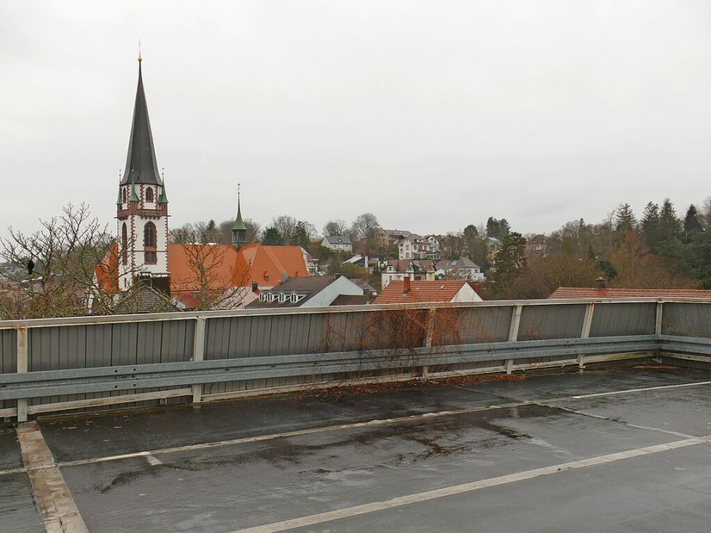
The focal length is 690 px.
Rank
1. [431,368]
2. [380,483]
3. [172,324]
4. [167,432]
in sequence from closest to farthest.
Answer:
[380,483], [167,432], [172,324], [431,368]

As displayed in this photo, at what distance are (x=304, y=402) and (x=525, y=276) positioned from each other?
2805 inches

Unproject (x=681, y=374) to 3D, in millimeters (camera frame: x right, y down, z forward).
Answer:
(5242, 1744, 11047)

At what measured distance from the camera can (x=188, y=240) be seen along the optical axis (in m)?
20.7

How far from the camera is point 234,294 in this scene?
60.8ft

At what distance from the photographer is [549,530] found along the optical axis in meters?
4.55

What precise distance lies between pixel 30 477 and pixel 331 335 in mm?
4536

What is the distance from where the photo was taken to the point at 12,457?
619cm

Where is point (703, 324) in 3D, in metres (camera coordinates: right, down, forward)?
(5.95, 0.99, 11.77)

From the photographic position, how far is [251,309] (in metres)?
8.99

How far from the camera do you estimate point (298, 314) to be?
917 centimetres

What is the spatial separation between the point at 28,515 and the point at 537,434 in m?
4.78

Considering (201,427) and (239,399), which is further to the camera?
(239,399)

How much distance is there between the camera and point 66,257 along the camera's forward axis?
16.1 metres

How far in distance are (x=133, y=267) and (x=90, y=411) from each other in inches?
368

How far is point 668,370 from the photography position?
1146cm

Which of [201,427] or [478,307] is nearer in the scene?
[201,427]

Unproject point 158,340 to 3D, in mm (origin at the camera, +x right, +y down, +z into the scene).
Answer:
(-2378, 899, 8305)

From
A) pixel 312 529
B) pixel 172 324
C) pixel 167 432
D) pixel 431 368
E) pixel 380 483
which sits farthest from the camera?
pixel 431 368

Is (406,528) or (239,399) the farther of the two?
(239,399)

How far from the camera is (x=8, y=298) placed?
16406 mm

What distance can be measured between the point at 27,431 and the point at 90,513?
8.94 feet

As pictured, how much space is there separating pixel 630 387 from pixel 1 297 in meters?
13.7
